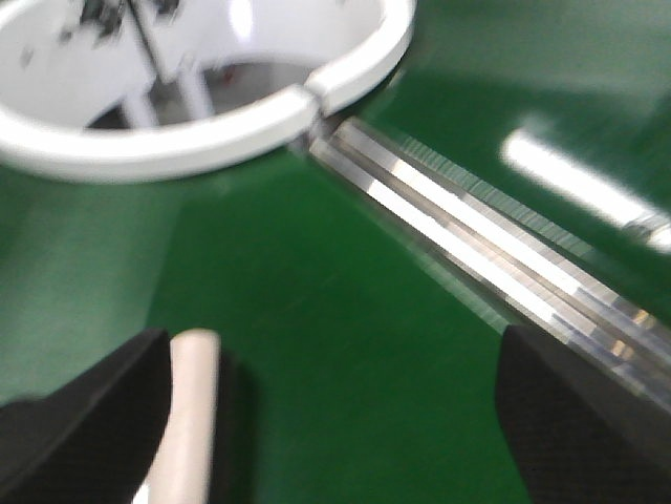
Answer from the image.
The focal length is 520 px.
Q1. Of the surface at column 637, row 261 and the surface at column 562, row 85, is the latter farther from the camera?
A1. Yes.

Q2. From where this photo was taken, how far away is the surface at column 571, row 100?
A2. Roughly 24.3in.

Q3. depth from camera for the surface at column 463, row 156
A3. Roughly 22.2in.

Q4. How much distance separates the camera from the surface at column 348, row 444?
A4. Roughly 14.6in.

Q5. Is distance camera to the surface at column 238, row 37 smaller than 20in?
A5. No.

Q6. If I'm looking through this camera, how far away is the surface at column 543, row 417?
A6. Roughly 3.5in.

